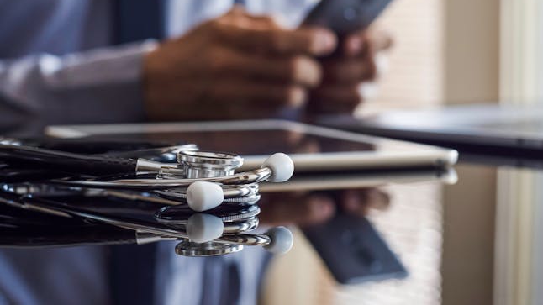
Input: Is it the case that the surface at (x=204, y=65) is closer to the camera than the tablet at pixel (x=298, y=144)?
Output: no
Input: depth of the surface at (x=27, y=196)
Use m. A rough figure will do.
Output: ~0.73 m
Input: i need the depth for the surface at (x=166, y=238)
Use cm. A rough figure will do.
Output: ~66 cm
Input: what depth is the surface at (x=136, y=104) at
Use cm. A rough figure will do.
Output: ~131 cm
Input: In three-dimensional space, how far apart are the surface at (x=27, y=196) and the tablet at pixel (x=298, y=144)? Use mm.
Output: ~211 mm
